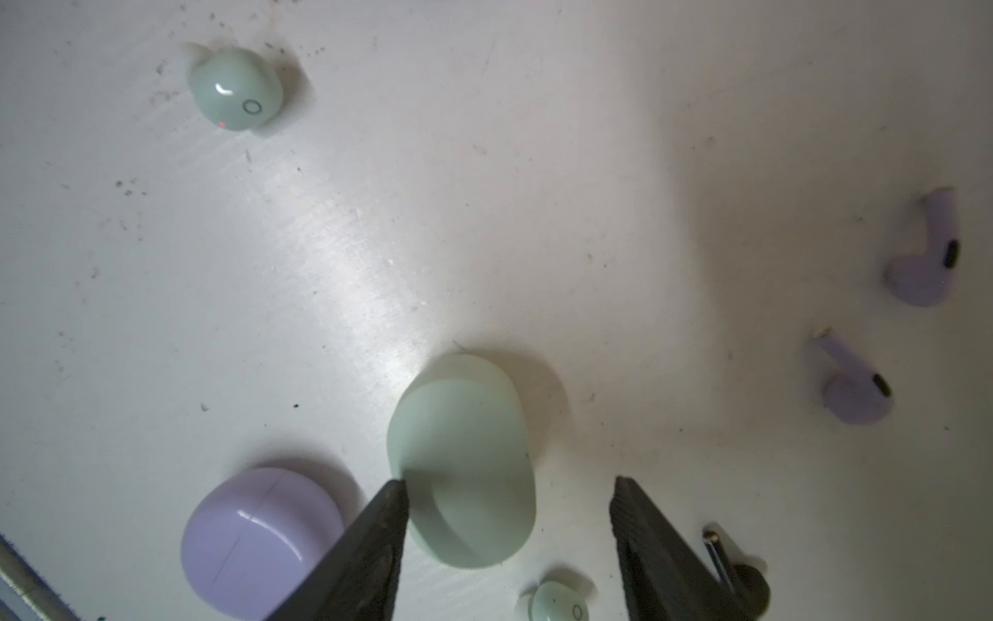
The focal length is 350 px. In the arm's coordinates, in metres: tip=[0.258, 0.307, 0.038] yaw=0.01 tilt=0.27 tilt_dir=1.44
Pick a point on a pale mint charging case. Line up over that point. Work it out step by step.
Pale mint charging case: at (462, 462)
Spot straight below the gripper: (505, 492)
Gap right in the picture: about -0.012 m
Gap up in the picture: about 0.009 m
Picture right, in the arm's axes = (cos(yaw), sin(yaw)) = (cos(0.01), sin(0.01)) = (1.000, 0.010)
Picture up, in the arm's axes = (-sin(yaw), cos(yaw)) = (-0.010, 1.000)
Move = gap right * picture right + gap up * picture up = -0.012 * (1.000, 0.010) + 0.009 * (-0.010, 1.000) = (-0.012, 0.009) m
Target = tip + move = (0.258, 0.307) + (-0.012, 0.009) = (0.246, 0.316) m
Distance to move = sqrt((-0.012)^2 + 0.009^2) = 0.015 m
Already lined up (within 0.02 m)? 0.015 < 0.02, so yes
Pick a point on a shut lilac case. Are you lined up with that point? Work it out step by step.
Shut lilac case: at (257, 537)
Spot straight below the gripper: (505, 492)
Gap right in the picture: about -0.077 m
Gap up in the picture: about -0.020 m
Picture right, in the arm's axes = (cos(yaw), sin(yaw)) = (cos(0.01), sin(0.01)) = (1.000, 0.010)
Picture up, in the arm's axes = (-sin(yaw), cos(yaw)) = (-0.010, 1.000)
Move = gap right * picture right + gap up * picture up = -0.077 * (1.000, 0.010) + (-0.020) * (-0.010, 1.000) = (-0.077, -0.021) m
Target = tip + move = (0.258, 0.307) + (-0.077, -0.021) = (0.181, 0.286) m
Distance to move = sqrt((-0.077)^2 + (-0.021)^2) = 0.080 m
Lined up (within 0.02 m)? 0.080 >= 0.02, so no
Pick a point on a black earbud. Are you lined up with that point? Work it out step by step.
Black earbud: at (749, 583)
Spot straight below the gripper: (505, 492)
Gap right in the picture: about 0.090 m
Gap up in the picture: about -0.055 m
Picture right, in the arm's axes = (cos(yaw), sin(yaw)) = (cos(0.01), sin(0.01)) = (1.000, 0.010)
Picture up, in the arm's axes = (-sin(yaw), cos(yaw)) = (-0.010, 1.000)
Move = gap right * picture right + gap up * picture up = 0.090 * (1.000, 0.010) + (-0.055) * (-0.010, 1.000) = (0.091, -0.054) m
Target = tip + move = (0.258, 0.307) + (0.091, -0.054) = (0.349, 0.253) m
Distance to move = sqrt(0.091^2 + (-0.054)^2) = 0.106 m
Lined up (within 0.02 m)? 0.106 >= 0.02, so no
